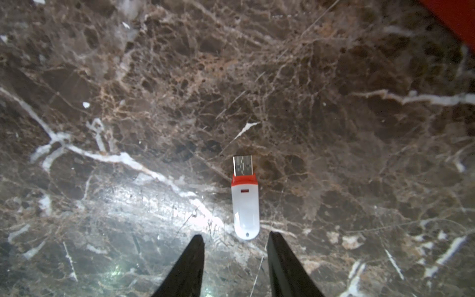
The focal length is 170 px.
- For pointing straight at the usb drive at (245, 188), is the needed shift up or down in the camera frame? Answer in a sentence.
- The gripper, to aim squarely at the usb drive at (245, 188), must move in the image up.
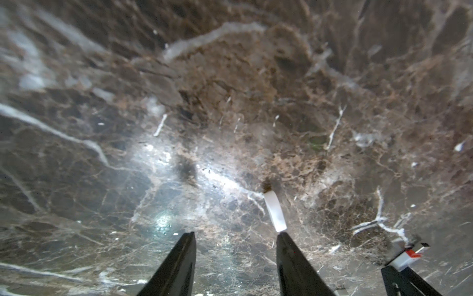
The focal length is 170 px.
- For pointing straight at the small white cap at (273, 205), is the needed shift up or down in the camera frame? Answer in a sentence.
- The gripper, to aim squarely at the small white cap at (273, 205), must move in the image up.
